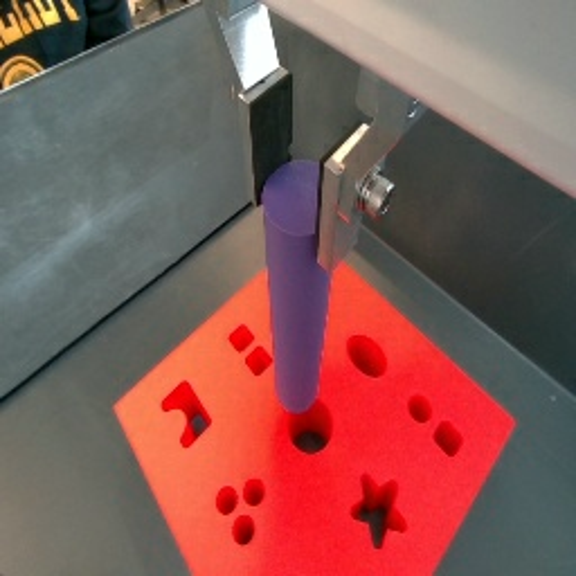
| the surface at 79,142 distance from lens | 388 mm. |
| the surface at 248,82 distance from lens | 124 mm. |
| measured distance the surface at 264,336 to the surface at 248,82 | 210 mm. |
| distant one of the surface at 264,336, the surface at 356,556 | The surface at 264,336. |
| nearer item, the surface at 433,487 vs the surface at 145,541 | The surface at 433,487. |
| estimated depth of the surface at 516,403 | 321 mm. |
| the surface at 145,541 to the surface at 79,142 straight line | 317 mm. |
